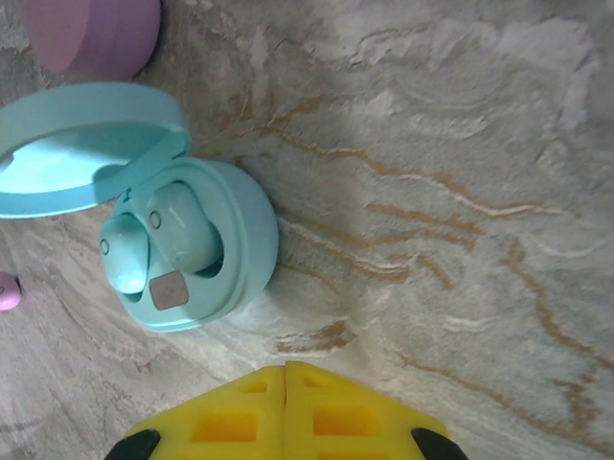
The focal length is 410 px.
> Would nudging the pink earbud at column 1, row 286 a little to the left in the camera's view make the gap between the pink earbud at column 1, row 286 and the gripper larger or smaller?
larger
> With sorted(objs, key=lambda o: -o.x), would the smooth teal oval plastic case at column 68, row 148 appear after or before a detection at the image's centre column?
after
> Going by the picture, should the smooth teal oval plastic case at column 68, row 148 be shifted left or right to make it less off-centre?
right
